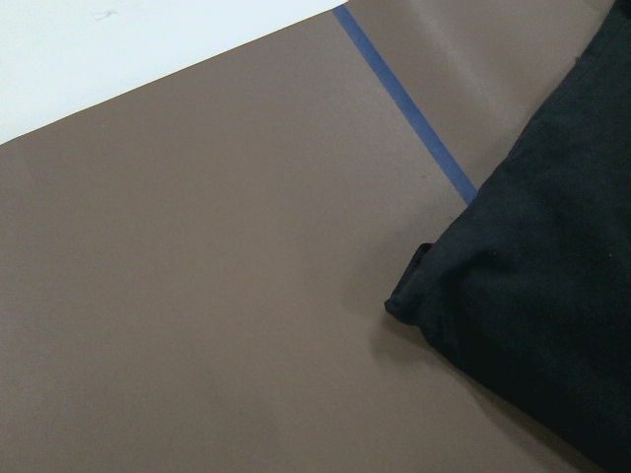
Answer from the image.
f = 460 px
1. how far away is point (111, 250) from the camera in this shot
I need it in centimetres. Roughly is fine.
27 cm.
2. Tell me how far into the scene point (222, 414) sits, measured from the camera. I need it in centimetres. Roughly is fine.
24 cm.
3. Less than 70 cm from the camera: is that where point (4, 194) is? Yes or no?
Yes.
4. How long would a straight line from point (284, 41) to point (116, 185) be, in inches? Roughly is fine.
6 in.
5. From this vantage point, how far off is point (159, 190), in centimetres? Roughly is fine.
28 cm.
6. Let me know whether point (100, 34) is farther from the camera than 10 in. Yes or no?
Yes.
